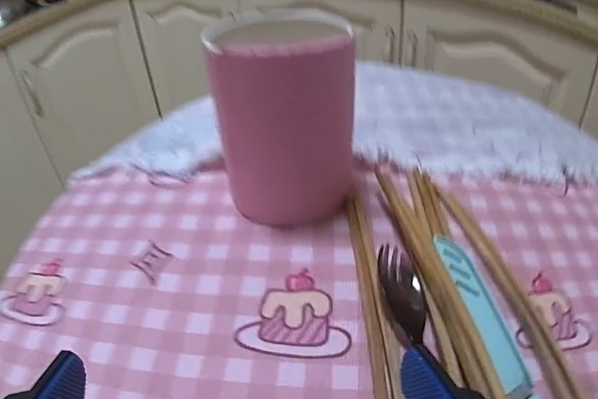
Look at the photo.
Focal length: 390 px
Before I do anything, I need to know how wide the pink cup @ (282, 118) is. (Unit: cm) approx. 7 centimetres
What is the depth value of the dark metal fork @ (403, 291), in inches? approx. 7 inches
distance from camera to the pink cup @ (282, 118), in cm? approx. 18 centimetres
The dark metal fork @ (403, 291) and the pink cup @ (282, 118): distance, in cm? approx. 10 centimetres
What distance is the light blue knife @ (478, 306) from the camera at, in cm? approx. 16 centimetres
